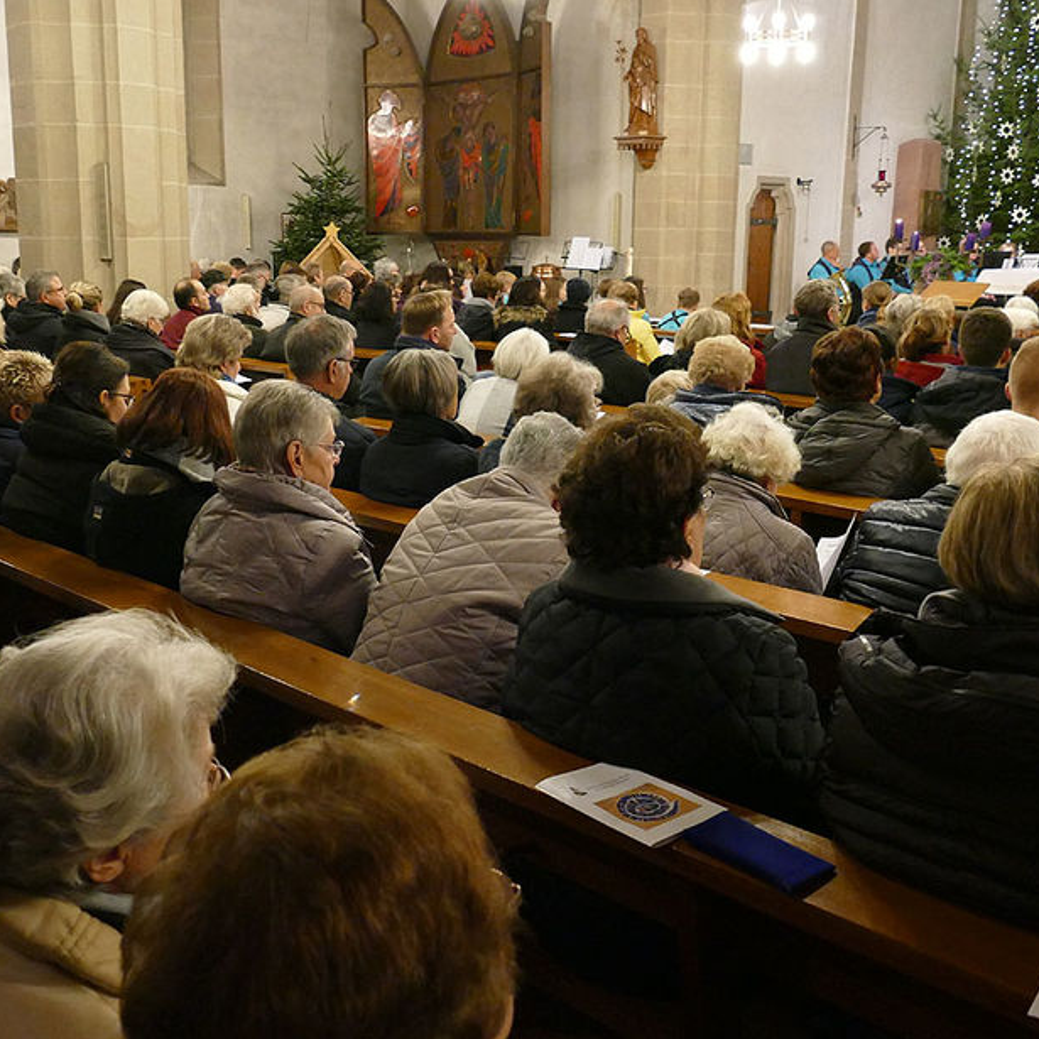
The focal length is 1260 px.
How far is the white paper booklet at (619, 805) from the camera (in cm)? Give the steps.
Edges: (536, 785), (724, 809)
True span ≈ 32.5 cm
Apparent span = sqrt((724 - 536)^2 + (809 - 785)^2) = 190 px
Depth = focal length * true span / apparent span = 1260 * 32.5 / 190 = 215.5 cm
